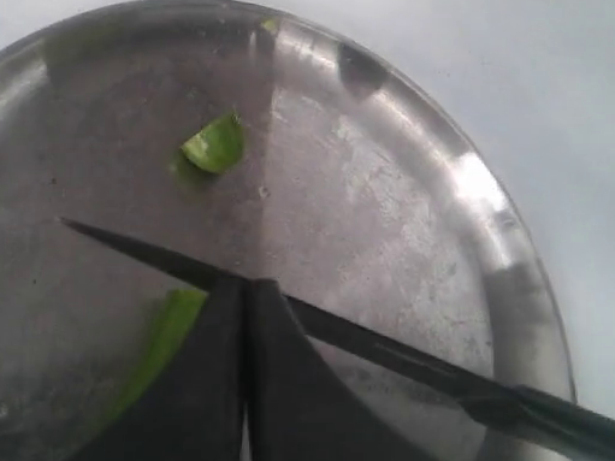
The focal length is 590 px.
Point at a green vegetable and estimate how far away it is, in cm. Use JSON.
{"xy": [213, 149], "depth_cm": 21.6}
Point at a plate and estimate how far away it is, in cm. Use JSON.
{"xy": [358, 200], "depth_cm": 24.6}
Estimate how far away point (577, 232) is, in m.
0.29
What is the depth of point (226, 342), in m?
0.09
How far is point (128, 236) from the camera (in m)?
0.20
